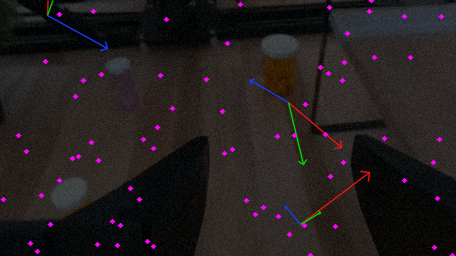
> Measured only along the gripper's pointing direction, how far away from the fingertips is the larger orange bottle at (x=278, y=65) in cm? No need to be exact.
about 31 cm
